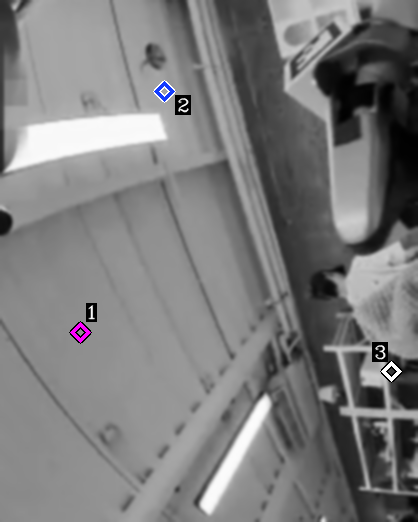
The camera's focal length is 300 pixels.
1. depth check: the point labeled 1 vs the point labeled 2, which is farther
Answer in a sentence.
Out of the point labeled 1 and the point labeled 2, the one further from the camera is the point labeled 2.
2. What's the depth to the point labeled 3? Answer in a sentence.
The camera is separated from the point labeled 3 by 2.73 m.
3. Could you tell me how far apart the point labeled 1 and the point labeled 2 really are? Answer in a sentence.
The vector from the point labeled 1 to the point labeled 2 has a length of 2.13 m.
